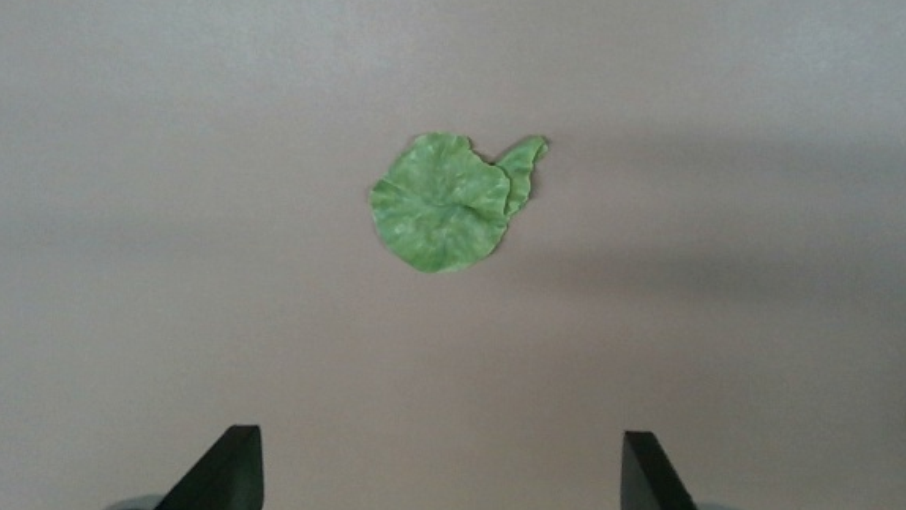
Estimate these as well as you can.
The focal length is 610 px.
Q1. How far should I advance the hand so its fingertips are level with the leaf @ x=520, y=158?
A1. approximately 32cm

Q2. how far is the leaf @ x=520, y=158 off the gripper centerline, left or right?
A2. right: 4cm

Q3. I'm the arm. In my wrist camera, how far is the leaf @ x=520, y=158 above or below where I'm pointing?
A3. up: 9cm

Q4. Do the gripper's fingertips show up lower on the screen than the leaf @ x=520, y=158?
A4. yes

